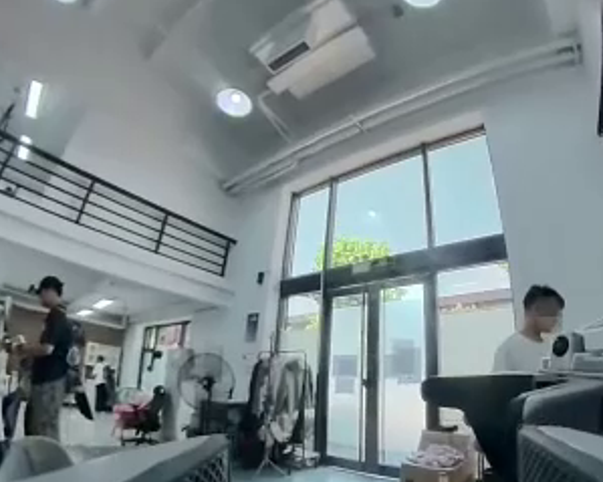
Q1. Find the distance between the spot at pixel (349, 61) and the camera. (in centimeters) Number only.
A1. 415.2

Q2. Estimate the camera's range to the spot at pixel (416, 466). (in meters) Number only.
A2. 2.028

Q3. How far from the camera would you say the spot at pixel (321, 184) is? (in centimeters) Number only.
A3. 545.1

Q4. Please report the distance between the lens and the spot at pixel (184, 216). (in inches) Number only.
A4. 208.6

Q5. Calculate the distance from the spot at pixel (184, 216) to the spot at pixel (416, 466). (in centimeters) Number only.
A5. 496.7

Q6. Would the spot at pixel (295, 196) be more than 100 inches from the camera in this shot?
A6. Yep

